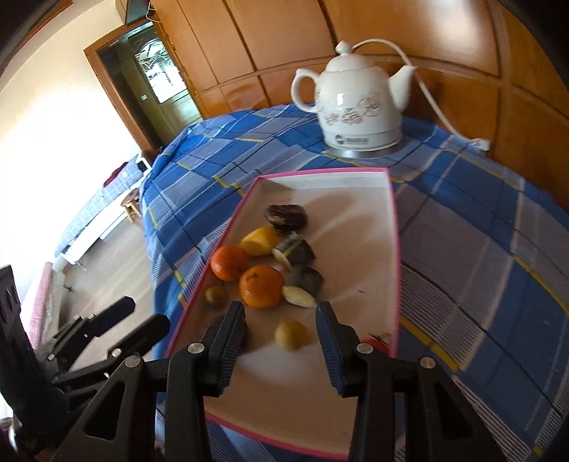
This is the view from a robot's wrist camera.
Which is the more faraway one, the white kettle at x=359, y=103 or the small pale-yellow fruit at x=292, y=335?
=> The more distant is the white kettle.
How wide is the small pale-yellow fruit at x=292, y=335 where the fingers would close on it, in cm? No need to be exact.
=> Close to 3 cm.
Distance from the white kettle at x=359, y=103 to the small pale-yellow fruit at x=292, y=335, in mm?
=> The distance is about 311 mm.
